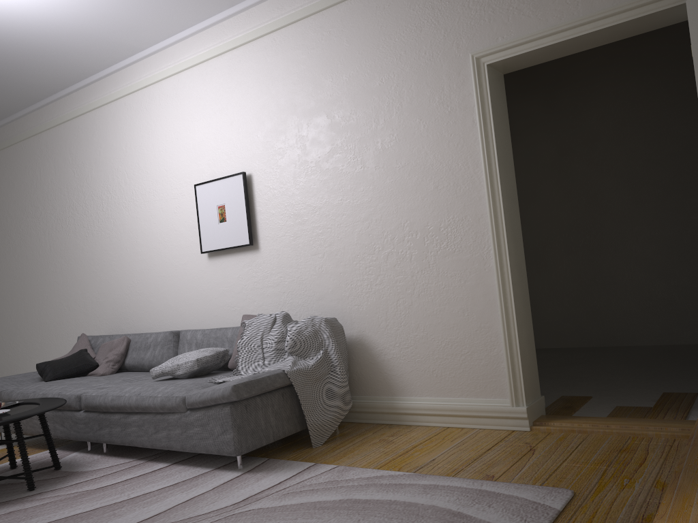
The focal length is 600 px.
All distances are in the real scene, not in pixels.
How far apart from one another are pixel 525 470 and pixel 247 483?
4.56 feet

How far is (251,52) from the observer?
4659 millimetres

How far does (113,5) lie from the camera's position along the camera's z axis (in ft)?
14.6

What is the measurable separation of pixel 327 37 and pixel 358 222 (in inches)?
52.5

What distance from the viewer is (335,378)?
386 cm

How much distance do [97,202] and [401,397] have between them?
12.2 feet

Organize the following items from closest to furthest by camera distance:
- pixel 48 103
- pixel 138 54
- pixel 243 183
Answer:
pixel 243 183
pixel 138 54
pixel 48 103

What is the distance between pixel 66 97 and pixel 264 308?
11.0 ft

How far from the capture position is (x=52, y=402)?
370 cm

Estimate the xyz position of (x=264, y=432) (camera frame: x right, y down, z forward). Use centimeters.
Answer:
(-62, 97, 345)

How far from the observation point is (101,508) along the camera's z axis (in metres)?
2.95

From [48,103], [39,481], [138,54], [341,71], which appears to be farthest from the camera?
[48,103]

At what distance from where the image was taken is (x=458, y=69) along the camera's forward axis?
3703 mm

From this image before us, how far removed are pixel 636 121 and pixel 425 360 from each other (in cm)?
397

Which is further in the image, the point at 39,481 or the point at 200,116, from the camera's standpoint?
the point at 200,116

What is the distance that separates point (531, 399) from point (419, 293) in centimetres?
94

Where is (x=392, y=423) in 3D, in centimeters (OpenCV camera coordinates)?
(13, 108, 404)

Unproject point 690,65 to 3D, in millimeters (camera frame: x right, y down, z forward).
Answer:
(3141, -1945, 5973)

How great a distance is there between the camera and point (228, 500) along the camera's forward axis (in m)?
2.87

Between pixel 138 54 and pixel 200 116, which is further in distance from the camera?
pixel 138 54

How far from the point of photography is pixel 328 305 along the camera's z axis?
170 inches

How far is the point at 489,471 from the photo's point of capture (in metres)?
2.90

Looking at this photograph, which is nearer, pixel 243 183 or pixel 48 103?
pixel 243 183
